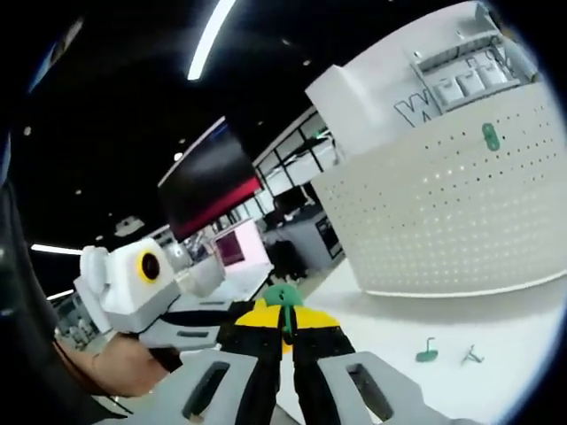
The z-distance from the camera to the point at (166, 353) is 0.092 m.
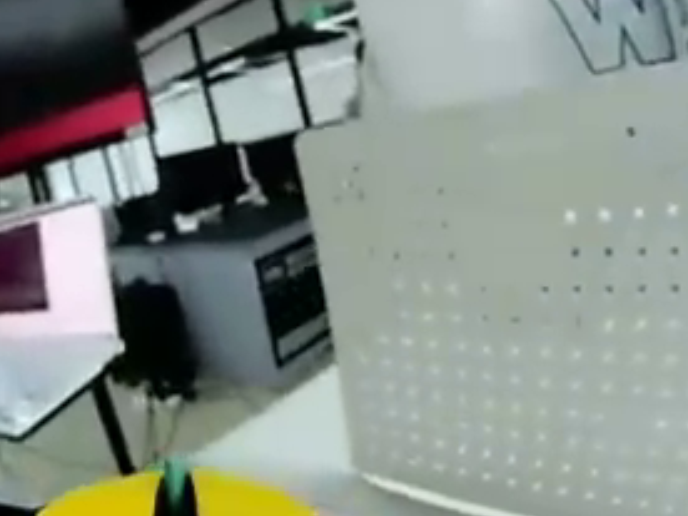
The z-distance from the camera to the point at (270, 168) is 4.010 m.
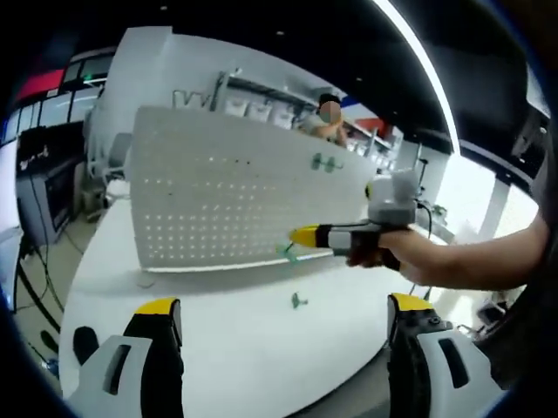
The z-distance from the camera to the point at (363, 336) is 0.340 m.
